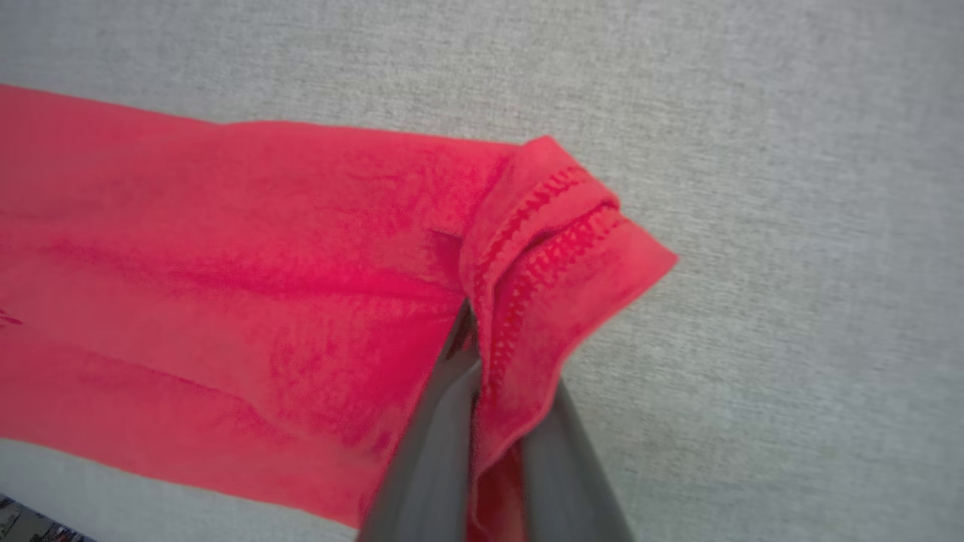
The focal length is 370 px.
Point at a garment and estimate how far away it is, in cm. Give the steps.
Position in the image: (225, 248)
Edges: (305, 510), (342, 128)
Span in pixels = sqrt((342 - 305)^2 + (510 - 128)^2) = 384 px
Real span: about 13.8 cm
Depth = focal length * real span / span in pixels = 370 * 13.8 / 384 = 13.3 cm
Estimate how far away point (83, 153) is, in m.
0.134
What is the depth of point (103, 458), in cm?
14.7
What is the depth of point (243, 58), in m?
0.131
